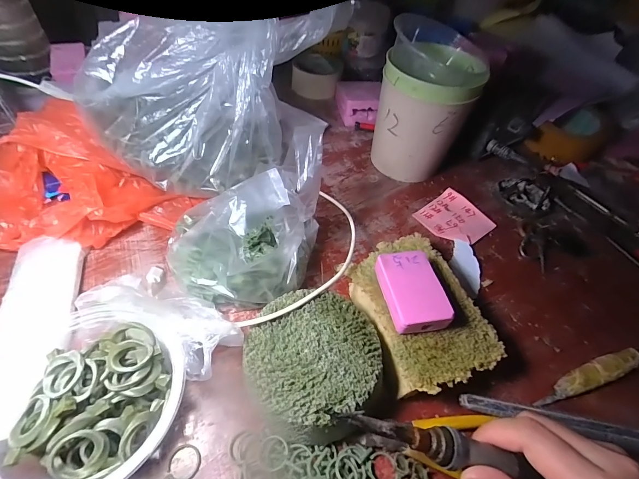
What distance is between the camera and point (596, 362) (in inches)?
11.50

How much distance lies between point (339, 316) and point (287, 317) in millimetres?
41

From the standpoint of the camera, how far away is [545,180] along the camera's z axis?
0.419 metres

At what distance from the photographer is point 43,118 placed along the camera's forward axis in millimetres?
333

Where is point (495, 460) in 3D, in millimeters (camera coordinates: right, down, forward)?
(107, 135, 195)

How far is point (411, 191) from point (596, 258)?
22.7 centimetres

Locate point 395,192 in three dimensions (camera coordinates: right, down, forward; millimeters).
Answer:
(100, -62, 425)

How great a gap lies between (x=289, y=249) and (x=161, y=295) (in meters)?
0.116

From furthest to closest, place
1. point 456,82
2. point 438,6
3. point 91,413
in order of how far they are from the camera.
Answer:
point 438,6 → point 456,82 → point 91,413

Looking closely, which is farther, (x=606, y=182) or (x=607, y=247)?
(x=606, y=182)

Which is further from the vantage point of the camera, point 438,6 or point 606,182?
point 438,6

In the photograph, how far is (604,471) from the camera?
0.172 m

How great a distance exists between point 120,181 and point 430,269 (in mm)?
324

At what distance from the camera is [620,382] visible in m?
0.287

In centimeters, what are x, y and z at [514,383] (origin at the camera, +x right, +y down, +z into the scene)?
(16.9, 12.5, 27.9)

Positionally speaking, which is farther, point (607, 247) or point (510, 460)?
point (607, 247)

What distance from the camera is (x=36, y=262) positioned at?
0.297m

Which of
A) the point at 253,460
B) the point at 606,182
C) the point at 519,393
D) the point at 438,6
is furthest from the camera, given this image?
the point at 438,6

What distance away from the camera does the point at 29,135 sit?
323mm

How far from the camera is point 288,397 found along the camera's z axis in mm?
215

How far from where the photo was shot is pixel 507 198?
0.415 metres

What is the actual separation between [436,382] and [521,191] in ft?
1.021

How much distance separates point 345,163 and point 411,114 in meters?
0.120
